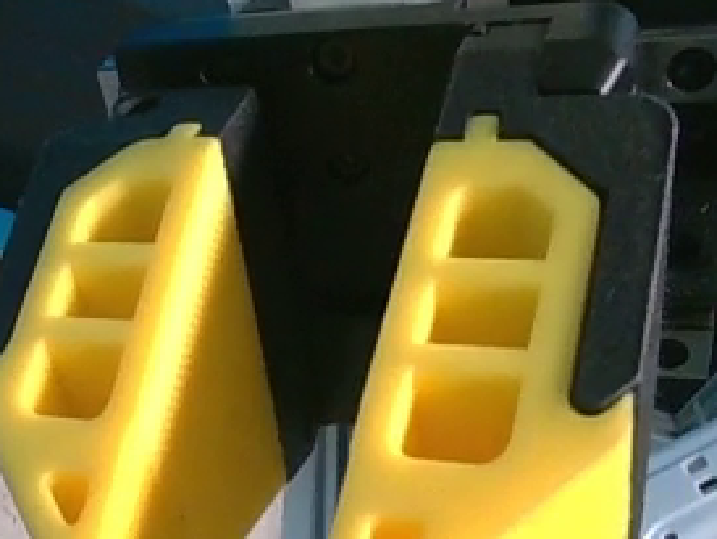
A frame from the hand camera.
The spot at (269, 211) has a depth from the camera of 5.8 inches.
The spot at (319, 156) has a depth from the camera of 5.9 inches.
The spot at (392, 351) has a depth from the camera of 4.1 inches.
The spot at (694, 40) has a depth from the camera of 5.5 inches.
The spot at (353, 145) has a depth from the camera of 5.8 inches.
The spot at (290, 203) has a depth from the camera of 6.1 inches.
